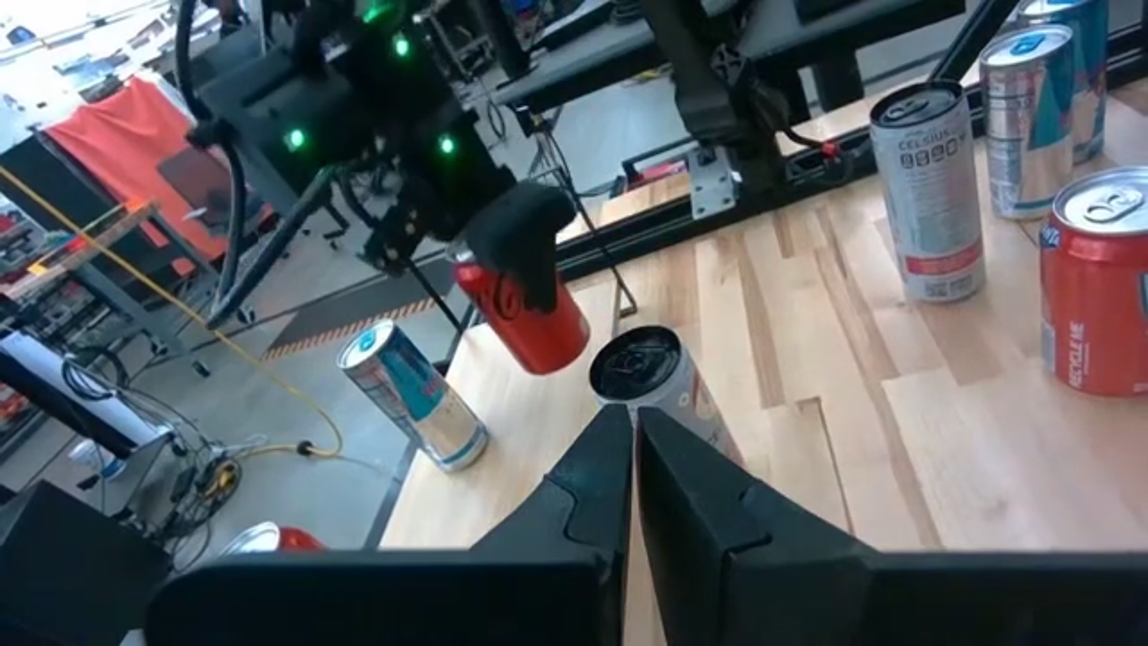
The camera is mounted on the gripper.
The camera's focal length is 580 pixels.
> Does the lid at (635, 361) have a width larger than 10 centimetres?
No
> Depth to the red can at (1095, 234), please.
Roughly 28.6 centimetres
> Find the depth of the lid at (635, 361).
Roughly 31.9 centimetres
